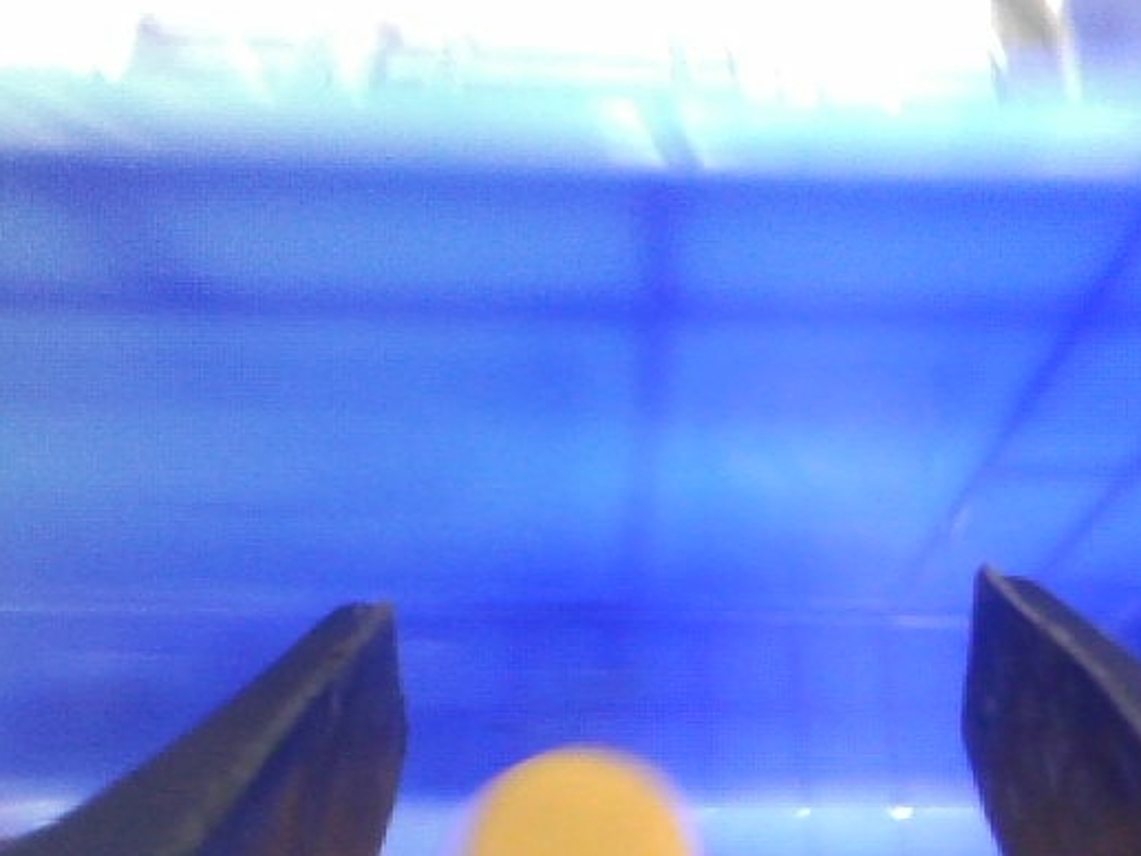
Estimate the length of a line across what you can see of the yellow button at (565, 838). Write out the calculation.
Actual span ≈ 3.4 cm
Edge pixels: (471, 838), (687, 838)
Span in the image = 687 - 471 = 216 px
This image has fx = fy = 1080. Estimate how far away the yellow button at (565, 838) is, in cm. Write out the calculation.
Depth = focal length · actual span / span in the image = 1080 · 3.4 / 216 = 17.0 cm
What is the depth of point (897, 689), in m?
0.263
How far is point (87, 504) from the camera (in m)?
0.199
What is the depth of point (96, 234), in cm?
14.0
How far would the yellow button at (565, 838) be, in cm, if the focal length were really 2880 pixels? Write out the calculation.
Depth = focal length · actual span / span in the image = 2880 · 3.4 / 216 = 45.3 cm
